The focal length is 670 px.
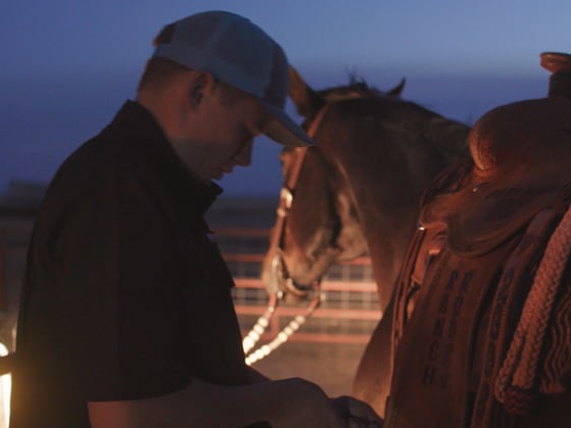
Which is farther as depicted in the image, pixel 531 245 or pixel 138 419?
pixel 531 245

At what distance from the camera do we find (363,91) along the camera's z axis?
3103mm

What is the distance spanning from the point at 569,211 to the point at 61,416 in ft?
3.05

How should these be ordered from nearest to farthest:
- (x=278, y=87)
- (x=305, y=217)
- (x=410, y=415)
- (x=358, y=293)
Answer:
(x=278, y=87)
(x=410, y=415)
(x=305, y=217)
(x=358, y=293)

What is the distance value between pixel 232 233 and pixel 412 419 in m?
4.40

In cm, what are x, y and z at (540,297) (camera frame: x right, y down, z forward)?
(45, 15, 115)

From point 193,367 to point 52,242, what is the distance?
29cm

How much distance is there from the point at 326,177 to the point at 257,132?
194cm

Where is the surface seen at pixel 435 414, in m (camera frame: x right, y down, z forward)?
(0.33, 0.44, 1.45)

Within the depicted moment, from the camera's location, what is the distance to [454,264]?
64.7 inches

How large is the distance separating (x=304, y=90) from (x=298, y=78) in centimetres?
6

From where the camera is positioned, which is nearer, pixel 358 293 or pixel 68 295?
pixel 68 295

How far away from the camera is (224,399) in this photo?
1.03m

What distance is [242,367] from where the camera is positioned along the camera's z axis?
1.21m

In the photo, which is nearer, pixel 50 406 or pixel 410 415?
pixel 50 406

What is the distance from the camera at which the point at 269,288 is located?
11.3 feet

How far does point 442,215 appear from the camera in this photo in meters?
2.00

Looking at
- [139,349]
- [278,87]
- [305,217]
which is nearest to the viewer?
[139,349]

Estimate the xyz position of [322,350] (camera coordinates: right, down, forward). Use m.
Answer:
(0.39, 1.43, 7.01)

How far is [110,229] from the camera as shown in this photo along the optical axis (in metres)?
0.96

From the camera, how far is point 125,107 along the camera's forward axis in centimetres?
113

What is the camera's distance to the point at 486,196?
6.10ft

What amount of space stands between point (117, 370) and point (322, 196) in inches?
88.2
